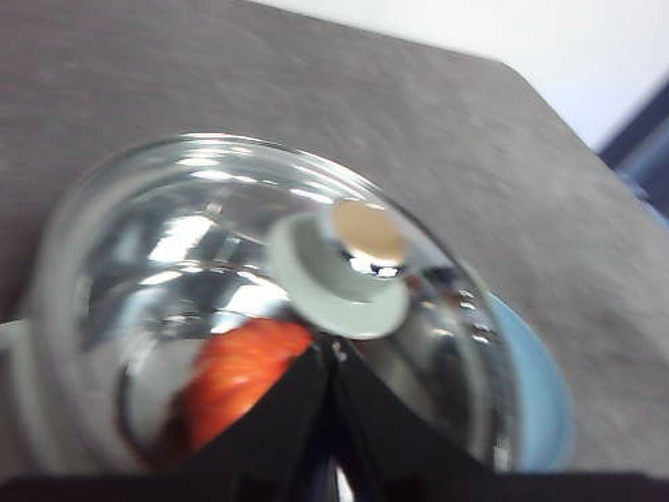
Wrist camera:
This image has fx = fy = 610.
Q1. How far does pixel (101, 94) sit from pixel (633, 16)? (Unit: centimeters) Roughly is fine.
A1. 108 cm

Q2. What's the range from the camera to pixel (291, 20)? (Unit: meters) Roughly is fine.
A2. 0.84 m

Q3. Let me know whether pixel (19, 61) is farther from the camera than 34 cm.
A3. Yep

